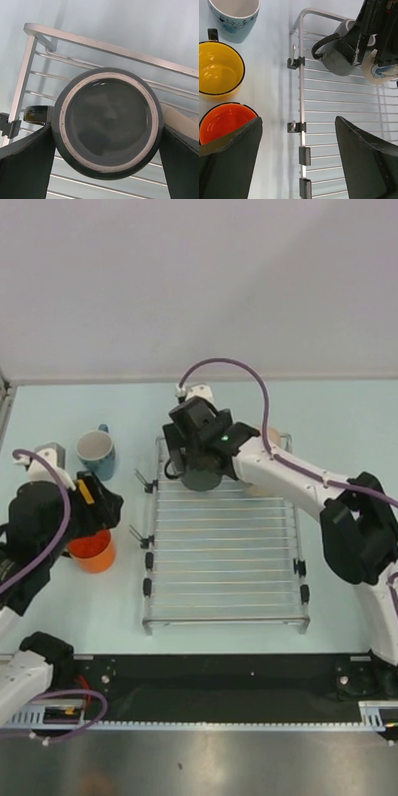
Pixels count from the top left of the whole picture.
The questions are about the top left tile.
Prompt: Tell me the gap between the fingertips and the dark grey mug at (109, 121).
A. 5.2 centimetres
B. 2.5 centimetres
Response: B. 2.5 centimetres

